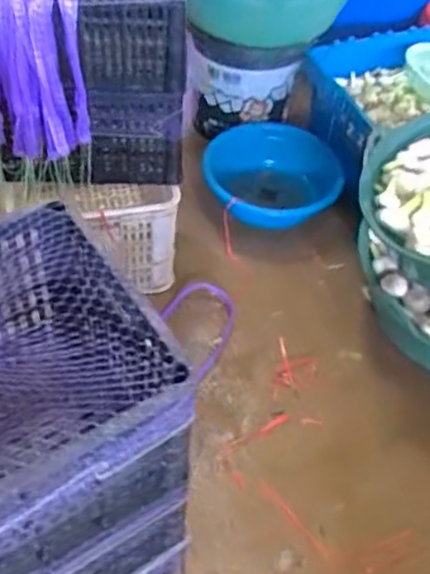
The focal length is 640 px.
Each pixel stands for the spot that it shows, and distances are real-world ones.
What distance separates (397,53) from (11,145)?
1.124m

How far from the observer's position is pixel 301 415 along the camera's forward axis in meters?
1.349

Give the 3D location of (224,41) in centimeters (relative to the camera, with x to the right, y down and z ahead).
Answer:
(2.3, -60.6, 156.4)

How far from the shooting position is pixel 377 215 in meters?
1.255

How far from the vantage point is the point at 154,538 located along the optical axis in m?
0.900

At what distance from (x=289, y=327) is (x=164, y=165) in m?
0.488

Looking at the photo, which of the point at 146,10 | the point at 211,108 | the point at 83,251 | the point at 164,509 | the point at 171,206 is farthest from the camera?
the point at 211,108

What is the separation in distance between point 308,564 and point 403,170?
780 millimetres

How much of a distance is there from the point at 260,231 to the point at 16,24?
2.735ft

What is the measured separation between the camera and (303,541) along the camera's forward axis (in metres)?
1.165

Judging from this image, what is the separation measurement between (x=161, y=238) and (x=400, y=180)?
1.664ft

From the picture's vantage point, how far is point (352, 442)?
4.399 ft

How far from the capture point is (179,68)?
112.7 cm

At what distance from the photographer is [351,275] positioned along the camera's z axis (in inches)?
62.46

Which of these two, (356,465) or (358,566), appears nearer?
(358,566)

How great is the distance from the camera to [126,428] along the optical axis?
563mm

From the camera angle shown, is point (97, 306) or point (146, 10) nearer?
point (97, 306)

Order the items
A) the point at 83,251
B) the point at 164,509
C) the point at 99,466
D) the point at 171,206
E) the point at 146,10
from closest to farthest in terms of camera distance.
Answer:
the point at 99,466 < the point at 83,251 < the point at 164,509 < the point at 146,10 < the point at 171,206

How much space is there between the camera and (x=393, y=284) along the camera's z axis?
1373mm

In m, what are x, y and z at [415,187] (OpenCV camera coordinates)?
(0.396, -0.198, 1.283)

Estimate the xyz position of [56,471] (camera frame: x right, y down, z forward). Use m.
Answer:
(-0.134, 0.156, 0.536)

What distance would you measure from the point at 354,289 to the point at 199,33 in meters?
0.727

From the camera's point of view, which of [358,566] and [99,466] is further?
[358,566]
